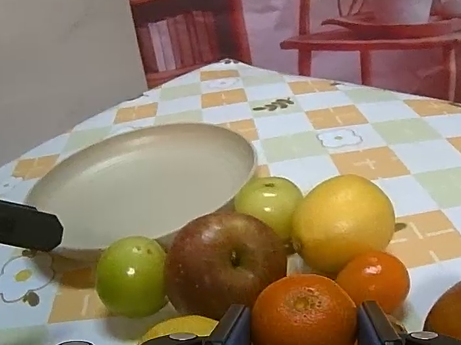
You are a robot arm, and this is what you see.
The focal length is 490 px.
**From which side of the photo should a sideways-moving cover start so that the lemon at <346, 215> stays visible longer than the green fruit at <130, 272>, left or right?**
left

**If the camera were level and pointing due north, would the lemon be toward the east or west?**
east

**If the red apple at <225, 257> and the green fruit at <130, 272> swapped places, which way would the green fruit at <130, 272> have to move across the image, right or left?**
right

